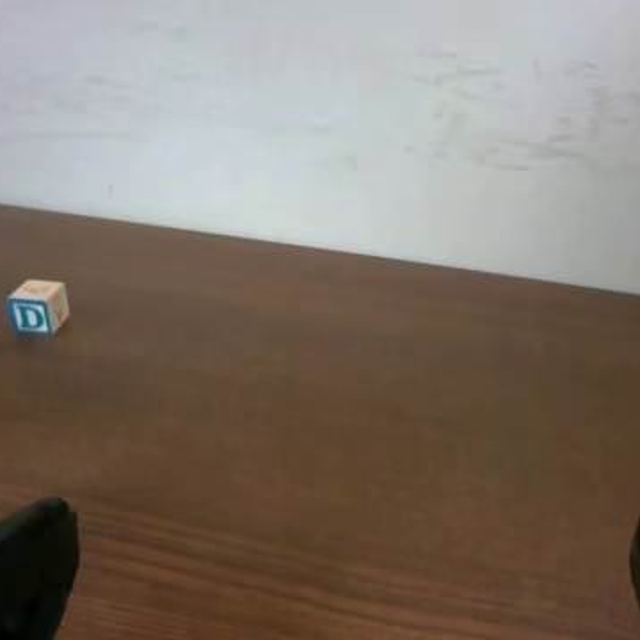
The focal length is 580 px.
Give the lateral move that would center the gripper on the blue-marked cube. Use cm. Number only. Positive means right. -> -23.2
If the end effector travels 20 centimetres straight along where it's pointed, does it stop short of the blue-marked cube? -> yes
